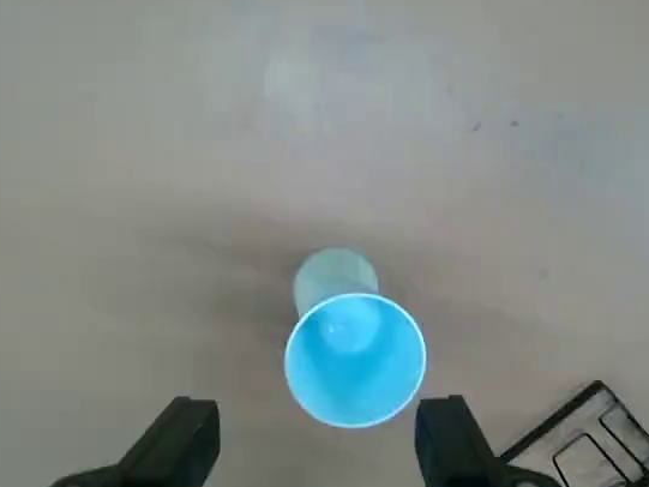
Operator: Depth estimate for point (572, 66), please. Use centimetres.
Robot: about 37.8 centimetres
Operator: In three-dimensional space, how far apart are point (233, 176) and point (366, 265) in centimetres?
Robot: about 13.4 centimetres
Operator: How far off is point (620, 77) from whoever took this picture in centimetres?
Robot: about 38.0 centimetres
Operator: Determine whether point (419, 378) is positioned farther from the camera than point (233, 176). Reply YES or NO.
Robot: NO
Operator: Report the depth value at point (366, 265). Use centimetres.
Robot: about 40.1 centimetres
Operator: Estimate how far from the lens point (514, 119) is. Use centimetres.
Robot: about 38.5 centimetres
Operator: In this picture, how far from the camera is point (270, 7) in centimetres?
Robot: about 36.7 centimetres
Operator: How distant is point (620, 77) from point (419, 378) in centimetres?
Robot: about 32.1 centimetres
